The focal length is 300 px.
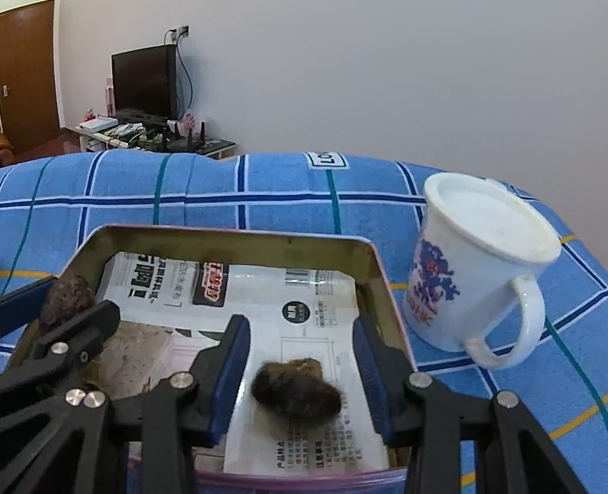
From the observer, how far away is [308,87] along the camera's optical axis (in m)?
1.139

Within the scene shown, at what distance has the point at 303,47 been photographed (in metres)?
1.059

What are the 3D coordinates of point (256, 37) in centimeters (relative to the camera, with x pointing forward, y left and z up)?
(112.9, 21.2, 95.9)

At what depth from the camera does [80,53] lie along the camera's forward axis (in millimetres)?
2022

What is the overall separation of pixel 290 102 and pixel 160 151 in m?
0.650

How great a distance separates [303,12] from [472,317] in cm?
129.8

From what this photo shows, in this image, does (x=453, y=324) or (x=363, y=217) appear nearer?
(x=453, y=324)

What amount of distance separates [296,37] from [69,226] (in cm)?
120.7

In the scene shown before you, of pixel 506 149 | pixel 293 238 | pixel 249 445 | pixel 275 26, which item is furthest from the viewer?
pixel 275 26

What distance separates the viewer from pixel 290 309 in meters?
0.203

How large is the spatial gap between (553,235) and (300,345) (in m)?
0.178

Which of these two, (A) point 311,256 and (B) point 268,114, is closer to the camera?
(A) point 311,256

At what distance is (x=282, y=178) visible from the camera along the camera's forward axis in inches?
9.91

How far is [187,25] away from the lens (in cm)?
127.3

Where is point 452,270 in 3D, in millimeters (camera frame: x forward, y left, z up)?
(152, -82, -13)

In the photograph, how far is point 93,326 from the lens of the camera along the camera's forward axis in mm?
106

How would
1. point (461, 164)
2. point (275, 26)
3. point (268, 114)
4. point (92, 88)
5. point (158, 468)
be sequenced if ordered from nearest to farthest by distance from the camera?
point (158, 468) < point (461, 164) < point (275, 26) < point (268, 114) < point (92, 88)

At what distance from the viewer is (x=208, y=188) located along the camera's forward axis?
24.2 cm

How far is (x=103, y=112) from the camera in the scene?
214.0cm

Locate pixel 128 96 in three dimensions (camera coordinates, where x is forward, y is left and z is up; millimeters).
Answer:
(1582, 1157, 1000)

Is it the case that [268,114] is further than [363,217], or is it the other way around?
[268,114]

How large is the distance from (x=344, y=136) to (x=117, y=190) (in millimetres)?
1071

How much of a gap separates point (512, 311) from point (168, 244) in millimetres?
269
